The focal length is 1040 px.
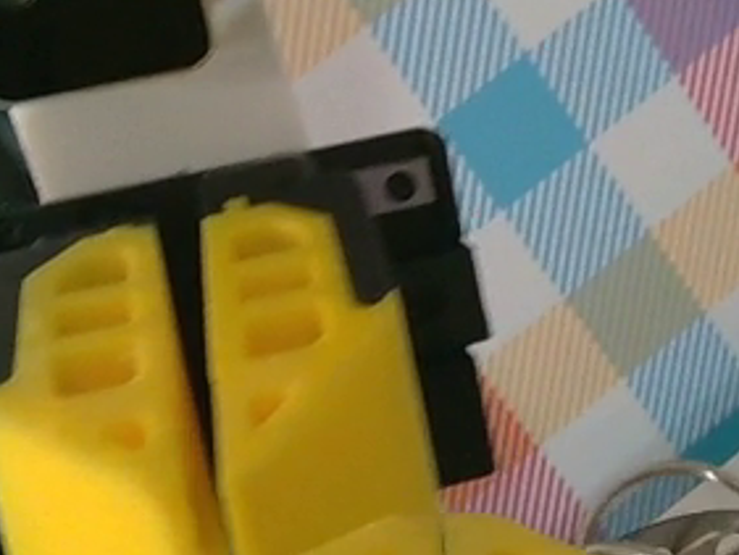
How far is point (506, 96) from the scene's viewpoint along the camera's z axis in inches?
30.44

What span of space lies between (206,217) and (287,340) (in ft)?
0.12

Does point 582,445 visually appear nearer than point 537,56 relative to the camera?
No

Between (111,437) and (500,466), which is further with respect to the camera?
(500,466)

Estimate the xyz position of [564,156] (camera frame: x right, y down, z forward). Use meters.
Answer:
(0.151, -0.094, 0.790)

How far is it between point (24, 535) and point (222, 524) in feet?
0.08

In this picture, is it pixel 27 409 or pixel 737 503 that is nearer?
pixel 27 409

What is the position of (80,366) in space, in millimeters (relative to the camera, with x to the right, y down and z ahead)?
(-38, 11, 139)

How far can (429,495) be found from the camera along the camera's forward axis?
0.14 m

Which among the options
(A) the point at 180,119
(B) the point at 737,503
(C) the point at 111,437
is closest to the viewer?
(C) the point at 111,437

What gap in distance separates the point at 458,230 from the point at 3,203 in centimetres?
11.7

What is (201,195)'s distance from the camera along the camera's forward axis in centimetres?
18.5

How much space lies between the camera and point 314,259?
0.15m

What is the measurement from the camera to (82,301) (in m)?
0.15

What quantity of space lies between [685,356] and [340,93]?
0.35 metres

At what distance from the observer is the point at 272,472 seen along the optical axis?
11.6 centimetres

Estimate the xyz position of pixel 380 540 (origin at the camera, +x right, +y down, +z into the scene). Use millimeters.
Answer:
(1, 21, 87)

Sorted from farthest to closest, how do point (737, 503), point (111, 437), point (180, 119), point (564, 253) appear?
point (564, 253), point (737, 503), point (180, 119), point (111, 437)

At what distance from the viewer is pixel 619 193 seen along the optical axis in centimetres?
80.3

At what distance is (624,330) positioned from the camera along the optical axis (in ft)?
2.72

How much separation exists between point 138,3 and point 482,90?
616mm

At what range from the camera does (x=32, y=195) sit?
24.9 centimetres

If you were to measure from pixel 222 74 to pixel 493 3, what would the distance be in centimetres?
60.0
